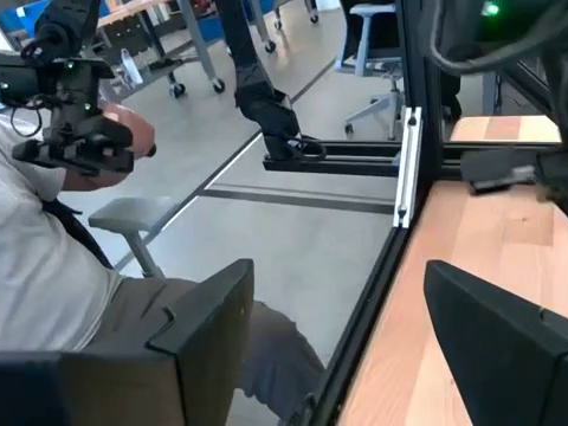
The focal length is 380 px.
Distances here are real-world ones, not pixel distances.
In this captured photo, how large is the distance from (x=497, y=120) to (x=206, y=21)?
3991mm

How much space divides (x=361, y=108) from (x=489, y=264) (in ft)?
8.141

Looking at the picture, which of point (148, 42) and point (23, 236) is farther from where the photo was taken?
point (148, 42)

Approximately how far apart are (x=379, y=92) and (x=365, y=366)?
2803 mm

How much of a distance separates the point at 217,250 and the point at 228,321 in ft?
6.073

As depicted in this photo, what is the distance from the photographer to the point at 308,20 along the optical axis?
513.3 cm

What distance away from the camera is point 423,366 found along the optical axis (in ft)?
1.046

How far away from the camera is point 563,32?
0.218 meters

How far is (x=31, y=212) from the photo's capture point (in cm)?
64.7

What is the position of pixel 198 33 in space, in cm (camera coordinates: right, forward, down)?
(-81.6, 370.9, -171.8)

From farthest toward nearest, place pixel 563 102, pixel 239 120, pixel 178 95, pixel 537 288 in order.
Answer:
pixel 178 95, pixel 239 120, pixel 537 288, pixel 563 102

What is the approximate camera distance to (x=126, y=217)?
85.0 cm

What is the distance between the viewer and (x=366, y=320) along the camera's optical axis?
1.215 feet

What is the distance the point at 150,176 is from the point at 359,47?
1.691 metres

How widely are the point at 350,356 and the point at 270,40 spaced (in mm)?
4857

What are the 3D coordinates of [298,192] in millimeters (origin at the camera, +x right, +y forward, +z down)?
(85, 2108, -114)

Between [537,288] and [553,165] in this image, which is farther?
[537,288]

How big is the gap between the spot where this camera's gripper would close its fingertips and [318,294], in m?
1.420

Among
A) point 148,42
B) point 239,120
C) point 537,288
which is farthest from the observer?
point 148,42

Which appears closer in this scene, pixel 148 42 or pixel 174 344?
pixel 174 344

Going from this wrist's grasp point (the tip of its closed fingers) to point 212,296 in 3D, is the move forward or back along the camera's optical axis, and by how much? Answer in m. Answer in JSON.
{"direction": "back", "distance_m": 0.028}

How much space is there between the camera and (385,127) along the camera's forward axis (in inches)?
94.23

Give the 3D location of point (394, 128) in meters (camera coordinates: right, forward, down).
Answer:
(0.686, 2.331, -0.524)

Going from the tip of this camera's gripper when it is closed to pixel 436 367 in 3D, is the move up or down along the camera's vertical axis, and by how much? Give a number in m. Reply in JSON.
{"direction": "down", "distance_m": 0.112}

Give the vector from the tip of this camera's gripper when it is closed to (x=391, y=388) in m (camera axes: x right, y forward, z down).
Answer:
(0.072, 0.204, 0.128)

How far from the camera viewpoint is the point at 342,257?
5.293 feet

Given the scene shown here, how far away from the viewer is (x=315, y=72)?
352.9 cm
